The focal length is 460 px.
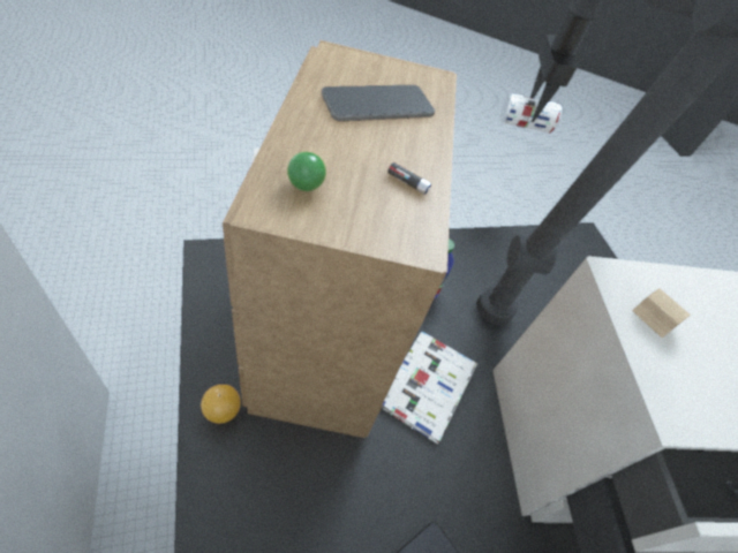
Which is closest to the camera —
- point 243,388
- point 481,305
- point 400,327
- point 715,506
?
point 400,327

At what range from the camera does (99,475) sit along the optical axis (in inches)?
52.55

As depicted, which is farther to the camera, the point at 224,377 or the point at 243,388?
the point at 224,377

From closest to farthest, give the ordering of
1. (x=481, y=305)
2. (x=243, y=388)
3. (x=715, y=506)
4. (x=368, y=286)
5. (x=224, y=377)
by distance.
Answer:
(x=368, y=286), (x=715, y=506), (x=243, y=388), (x=224, y=377), (x=481, y=305)

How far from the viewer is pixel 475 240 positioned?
115.7cm

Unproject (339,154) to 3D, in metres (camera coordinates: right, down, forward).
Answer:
(-0.034, -0.139, 0.528)

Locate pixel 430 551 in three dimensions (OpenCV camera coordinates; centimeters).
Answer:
(9.4, 41.9, 70.1)

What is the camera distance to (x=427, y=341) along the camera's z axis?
3.051 ft

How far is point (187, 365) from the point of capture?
830mm

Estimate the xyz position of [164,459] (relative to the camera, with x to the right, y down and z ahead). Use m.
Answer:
(-0.618, 0.552, 1.390)

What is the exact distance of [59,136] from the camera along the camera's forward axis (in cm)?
216.6

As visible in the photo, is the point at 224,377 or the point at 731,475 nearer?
the point at 731,475

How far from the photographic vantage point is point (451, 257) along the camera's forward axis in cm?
93.3

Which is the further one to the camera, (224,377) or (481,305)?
(481,305)

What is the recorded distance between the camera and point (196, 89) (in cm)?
258.1

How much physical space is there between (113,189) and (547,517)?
2053 mm

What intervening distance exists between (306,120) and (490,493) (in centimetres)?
66.4

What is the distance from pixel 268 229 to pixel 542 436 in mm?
556

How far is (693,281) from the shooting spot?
2.179 ft

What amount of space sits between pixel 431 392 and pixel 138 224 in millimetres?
1576

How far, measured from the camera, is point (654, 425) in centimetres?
50.7

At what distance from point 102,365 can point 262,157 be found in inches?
53.03

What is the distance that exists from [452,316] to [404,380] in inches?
8.12
